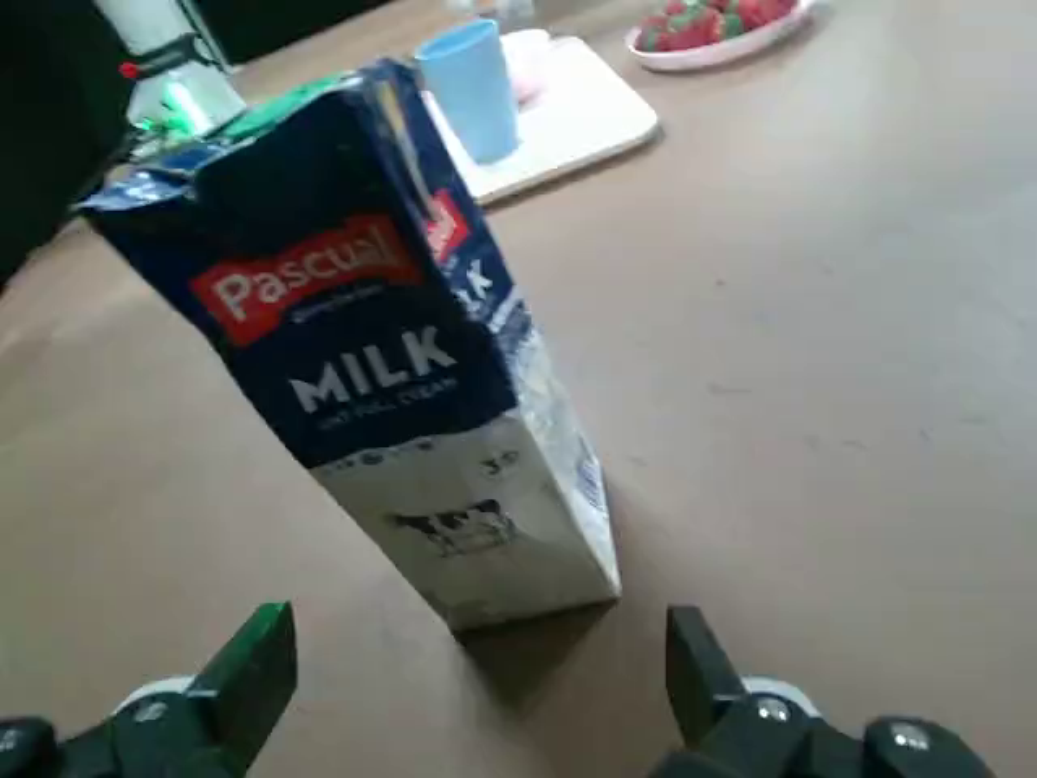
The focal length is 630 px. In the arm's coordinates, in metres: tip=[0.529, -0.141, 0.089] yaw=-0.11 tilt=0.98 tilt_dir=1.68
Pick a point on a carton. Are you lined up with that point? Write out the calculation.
Carton: at (389, 406)
Spot straight below the gripper: (578, 735)
Error right in the picture ≈ -0.017 m
Error up in the picture ≈ 0.046 m
Picture right, in the arm's axes = (cos(yaw), sin(yaw)) = (cos(-0.11), sin(-0.11)) = (0.994, -0.110)
Picture up, in the arm's axes = (-sin(yaw), cos(yaw)) = (0.110, 0.994)
Move = error right × picture right + error up × picture up = -0.017 × (0.994, -0.110) + 0.046 × (0.110, 0.994) = (-0.012, 0.048) m
Goal = tip + move = (0.529, -0.141) + (-0.012, 0.048) = (0.517, -0.093) m
Distance to move = √((-0.012)² + 0.048²) = 0.049 m
Lined up (within 0.02 m)? 0.049 ≥ 0.02, so no
